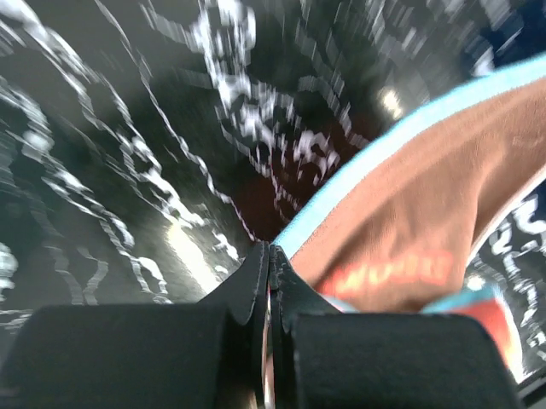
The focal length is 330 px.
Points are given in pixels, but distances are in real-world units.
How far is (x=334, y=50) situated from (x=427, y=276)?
0.757ft

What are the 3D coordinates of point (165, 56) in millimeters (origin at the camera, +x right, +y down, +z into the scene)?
(-90, -125, 273)

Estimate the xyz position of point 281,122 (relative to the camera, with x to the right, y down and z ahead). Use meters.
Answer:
(0.007, -0.077, 0.299)

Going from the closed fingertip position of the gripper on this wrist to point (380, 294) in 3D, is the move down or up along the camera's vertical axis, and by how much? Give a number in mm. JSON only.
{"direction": "down", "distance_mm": 65}

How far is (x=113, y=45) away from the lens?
26.6cm

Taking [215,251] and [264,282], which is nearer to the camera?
[264,282]

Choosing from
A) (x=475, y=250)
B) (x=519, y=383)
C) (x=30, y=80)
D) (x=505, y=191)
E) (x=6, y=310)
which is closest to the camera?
(x=30, y=80)

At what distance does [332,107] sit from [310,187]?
0.246 feet

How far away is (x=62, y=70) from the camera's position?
0.863 feet

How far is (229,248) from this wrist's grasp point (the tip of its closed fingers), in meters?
0.169

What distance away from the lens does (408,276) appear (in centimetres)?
32.1

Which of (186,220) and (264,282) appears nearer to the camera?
(264,282)

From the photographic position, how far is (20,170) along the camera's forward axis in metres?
0.271

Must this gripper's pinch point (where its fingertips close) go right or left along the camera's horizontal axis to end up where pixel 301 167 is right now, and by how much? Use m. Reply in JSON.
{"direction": "right", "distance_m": 0.027}

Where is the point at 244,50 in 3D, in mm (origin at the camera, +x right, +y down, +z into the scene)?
(-25, -134, 282)

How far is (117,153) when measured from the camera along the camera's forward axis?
0.922 ft

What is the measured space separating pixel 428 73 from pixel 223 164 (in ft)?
0.695

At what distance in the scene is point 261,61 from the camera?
286 millimetres

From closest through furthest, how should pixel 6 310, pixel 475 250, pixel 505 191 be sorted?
pixel 6 310, pixel 505 191, pixel 475 250

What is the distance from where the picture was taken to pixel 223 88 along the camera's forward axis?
0.285m

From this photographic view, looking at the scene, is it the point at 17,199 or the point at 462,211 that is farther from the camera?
the point at 462,211

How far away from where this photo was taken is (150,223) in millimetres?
296

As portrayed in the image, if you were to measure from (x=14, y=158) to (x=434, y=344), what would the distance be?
33.3 cm

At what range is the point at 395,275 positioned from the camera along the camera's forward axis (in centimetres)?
31.9

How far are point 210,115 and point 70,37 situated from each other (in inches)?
4.81

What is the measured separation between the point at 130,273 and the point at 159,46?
0.199m

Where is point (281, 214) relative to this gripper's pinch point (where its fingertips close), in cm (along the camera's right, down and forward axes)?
(0.8, -1.3, 16.5)
